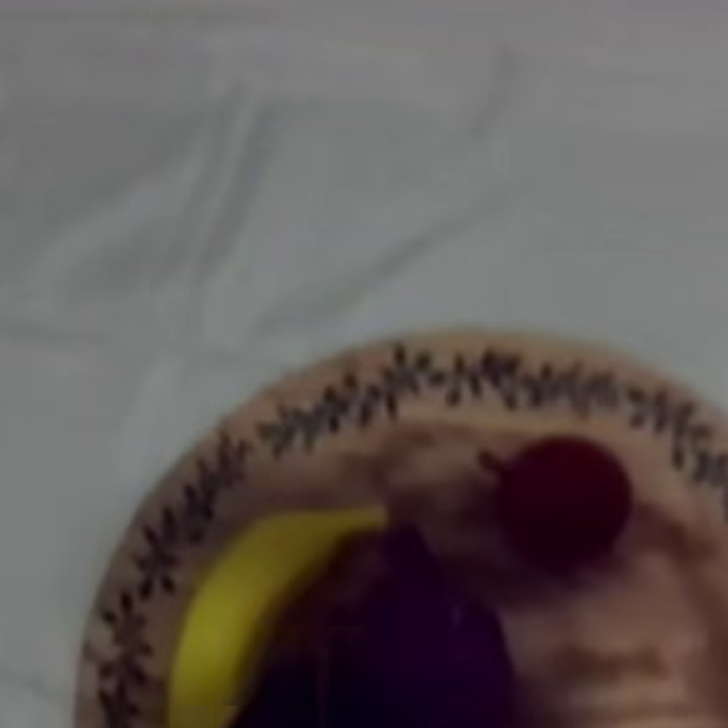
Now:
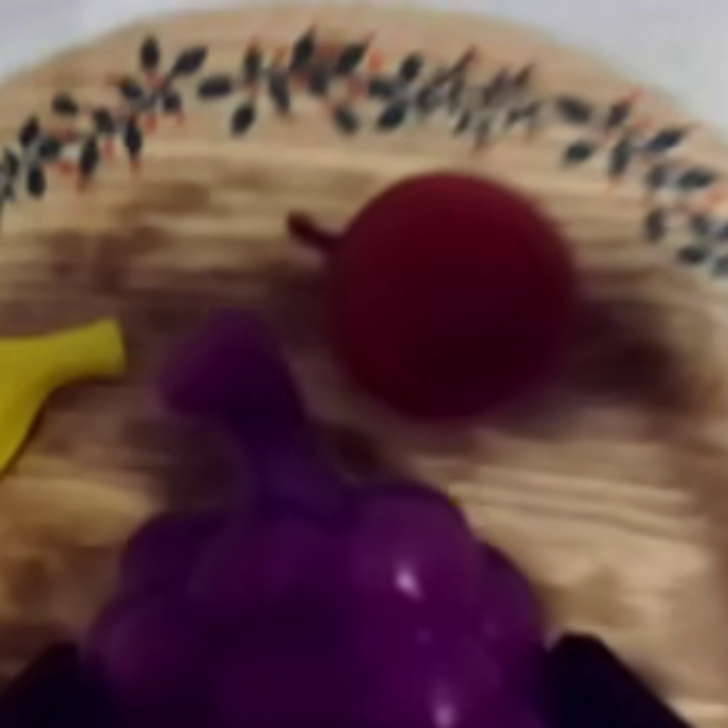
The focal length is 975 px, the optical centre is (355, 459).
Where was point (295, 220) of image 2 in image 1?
[482, 455]
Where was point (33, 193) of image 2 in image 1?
[332, 430]
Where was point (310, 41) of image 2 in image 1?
[490, 354]
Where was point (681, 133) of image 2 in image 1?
[693, 407]
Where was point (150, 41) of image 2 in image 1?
[400, 348]
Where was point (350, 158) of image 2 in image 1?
[513, 422]
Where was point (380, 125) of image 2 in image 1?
[529, 404]
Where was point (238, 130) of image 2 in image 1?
[451, 403]
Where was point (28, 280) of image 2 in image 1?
[328, 479]
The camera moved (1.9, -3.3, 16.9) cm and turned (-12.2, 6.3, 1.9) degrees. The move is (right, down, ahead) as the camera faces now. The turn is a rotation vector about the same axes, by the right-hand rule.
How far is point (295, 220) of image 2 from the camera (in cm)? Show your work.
Same point in image 1: (482, 455)
Lens distortion: small
Without the rotation = (482, 455) rotated by (12.2, -6.3, -1.9) degrees = (372, 242)
Shift in x = 372 - 295 = 77 px
Pixels from centre = 372 - 355 = 17 px
Depth = (focal length · move right - pixels from centre · move ahead) / shift = (975 · 1.9 - 17 · 16.9) / 77 = (1852.5 - 287.3) / 77 = 1565.2 / 77 = 20.3 cm
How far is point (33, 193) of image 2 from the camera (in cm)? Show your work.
Same point in image 1: (332, 430)
Lens distortion: too large to triangulate
Depth ≈ 20.3 cm
